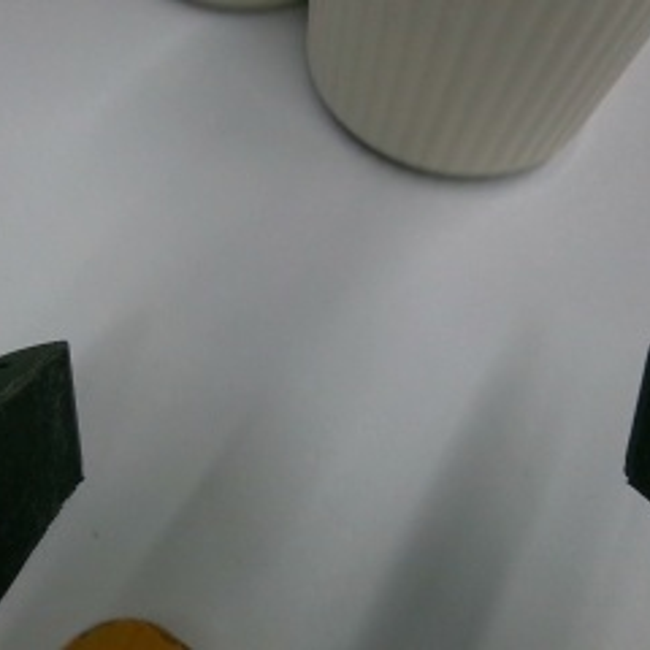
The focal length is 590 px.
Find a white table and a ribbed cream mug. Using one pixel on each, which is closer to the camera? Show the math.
White table: pixel (136, 245), depth: about 14.9 cm
Ribbed cream mug: pixel (478, 71), depth: about 12.7 cm
Compare the depths: 12.7 < 14.9
Closer to the camera: ribbed cream mug
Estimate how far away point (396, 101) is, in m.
0.14
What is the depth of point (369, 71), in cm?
14.2
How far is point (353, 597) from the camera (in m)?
0.12
